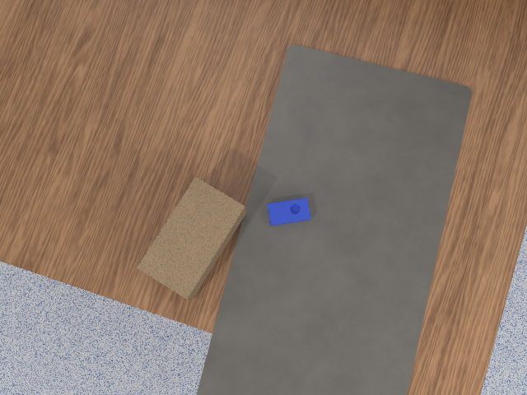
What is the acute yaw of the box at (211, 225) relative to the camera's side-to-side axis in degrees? 59°
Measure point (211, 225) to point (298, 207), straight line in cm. 14.9 cm
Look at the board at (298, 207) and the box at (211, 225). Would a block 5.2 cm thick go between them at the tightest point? no
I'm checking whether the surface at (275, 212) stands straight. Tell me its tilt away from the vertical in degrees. 90°
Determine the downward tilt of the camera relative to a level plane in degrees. 80°
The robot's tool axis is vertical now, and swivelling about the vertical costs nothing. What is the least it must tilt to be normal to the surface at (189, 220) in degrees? 0°
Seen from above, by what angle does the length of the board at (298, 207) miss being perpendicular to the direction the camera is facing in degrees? 9°
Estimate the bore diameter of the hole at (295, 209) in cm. 1.6 cm
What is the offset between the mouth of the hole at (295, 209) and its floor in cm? 0.5 cm
